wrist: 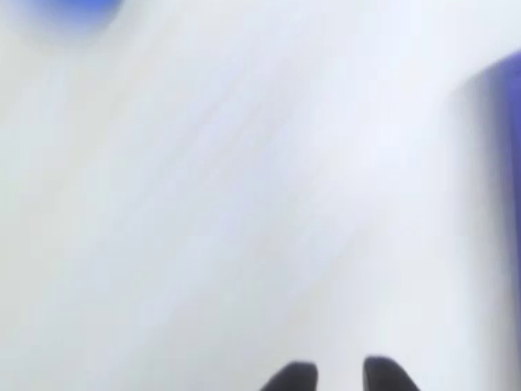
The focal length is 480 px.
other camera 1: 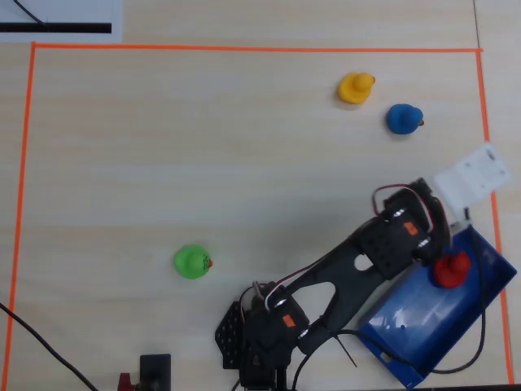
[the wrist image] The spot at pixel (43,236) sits 255 millimetres from the camera.
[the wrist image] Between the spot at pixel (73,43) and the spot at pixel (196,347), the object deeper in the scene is the spot at pixel (73,43).
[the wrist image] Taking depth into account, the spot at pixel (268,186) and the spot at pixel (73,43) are 137 millimetres apart.
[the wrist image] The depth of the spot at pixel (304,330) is 233 millimetres.
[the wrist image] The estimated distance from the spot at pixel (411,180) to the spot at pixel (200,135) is 112 millimetres.
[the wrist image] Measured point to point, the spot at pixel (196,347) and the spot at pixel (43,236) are 99 millimetres apart.
